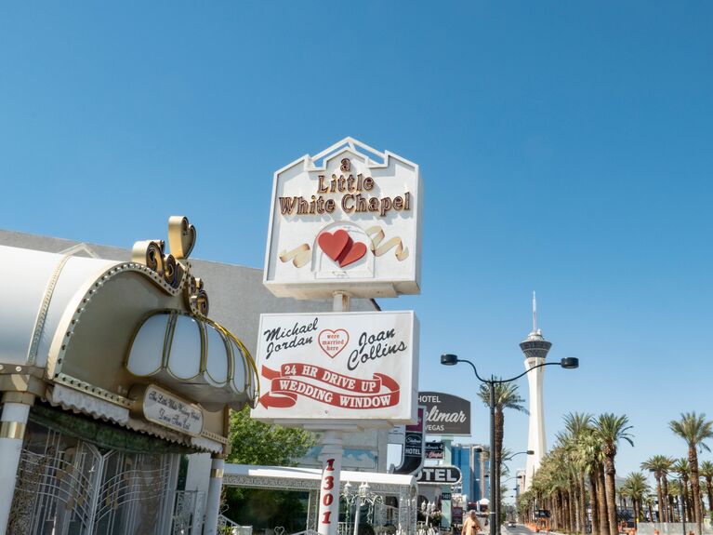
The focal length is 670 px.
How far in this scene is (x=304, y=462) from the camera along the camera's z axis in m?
47.6

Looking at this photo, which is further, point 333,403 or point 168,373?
point 333,403

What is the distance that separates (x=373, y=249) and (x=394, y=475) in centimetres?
1295

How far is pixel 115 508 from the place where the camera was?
13.0 meters

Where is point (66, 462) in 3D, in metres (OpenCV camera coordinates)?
(-5.08, 3.42, 11.78)

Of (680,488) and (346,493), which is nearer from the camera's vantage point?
(346,493)

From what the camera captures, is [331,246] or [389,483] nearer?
[331,246]

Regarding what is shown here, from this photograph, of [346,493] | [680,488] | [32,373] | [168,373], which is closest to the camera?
[32,373]

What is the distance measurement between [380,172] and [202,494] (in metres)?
11.3

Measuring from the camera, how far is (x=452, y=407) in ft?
220

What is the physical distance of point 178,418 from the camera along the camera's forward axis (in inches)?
540

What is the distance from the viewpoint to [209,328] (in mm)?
13572

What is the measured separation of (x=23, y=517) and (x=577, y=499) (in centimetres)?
7775

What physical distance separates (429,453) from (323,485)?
4230 cm

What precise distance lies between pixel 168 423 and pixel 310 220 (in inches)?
397

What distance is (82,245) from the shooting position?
144 ft

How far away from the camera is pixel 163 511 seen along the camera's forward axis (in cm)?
1568

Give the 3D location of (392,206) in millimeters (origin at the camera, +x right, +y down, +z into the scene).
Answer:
(1151, -1949, 21359)

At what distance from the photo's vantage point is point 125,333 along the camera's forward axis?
12.2m

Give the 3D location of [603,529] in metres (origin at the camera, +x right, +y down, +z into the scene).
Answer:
(18.23, 19.33, 49.58)

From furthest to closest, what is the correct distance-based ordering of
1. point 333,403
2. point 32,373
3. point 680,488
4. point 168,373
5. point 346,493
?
point 680,488
point 346,493
point 333,403
point 168,373
point 32,373

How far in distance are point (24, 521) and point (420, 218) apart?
46.1 ft

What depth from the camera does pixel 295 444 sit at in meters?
38.3
